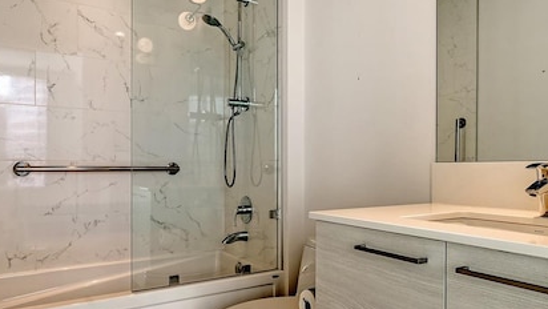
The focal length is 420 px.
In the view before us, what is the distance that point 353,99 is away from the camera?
199 centimetres

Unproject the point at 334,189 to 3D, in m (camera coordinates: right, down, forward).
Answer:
(0.31, 0.18, 2.09)

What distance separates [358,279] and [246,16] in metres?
1.74

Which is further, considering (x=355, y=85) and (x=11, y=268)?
(x=11, y=268)

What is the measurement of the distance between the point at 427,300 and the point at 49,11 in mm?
2541

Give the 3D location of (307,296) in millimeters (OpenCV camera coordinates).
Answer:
(127, 521, 1511)

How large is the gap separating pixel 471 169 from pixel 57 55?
229 cm

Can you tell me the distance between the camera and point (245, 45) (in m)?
2.36

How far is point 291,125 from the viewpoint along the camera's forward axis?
2.32 m

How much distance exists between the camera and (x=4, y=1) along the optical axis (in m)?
2.40

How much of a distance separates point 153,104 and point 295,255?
3.61 feet

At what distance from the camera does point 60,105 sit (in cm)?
251

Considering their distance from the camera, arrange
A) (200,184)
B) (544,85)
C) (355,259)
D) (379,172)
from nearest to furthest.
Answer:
1. (355,259)
2. (544,85)
3. (379,172)
4. (200,184)

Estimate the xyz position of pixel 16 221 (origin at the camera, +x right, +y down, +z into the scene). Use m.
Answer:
(-1.41, 0.37, 2.38)

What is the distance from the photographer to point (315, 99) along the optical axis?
226 centimetres

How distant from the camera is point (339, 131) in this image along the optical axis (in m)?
2.07

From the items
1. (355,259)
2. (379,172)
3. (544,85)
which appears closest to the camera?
(355,259)

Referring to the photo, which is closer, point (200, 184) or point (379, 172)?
point (379, 172)

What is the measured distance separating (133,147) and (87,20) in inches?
35.0

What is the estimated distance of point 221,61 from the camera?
2.35m

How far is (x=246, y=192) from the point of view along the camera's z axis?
7.55 ft

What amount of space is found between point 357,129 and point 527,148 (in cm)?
78
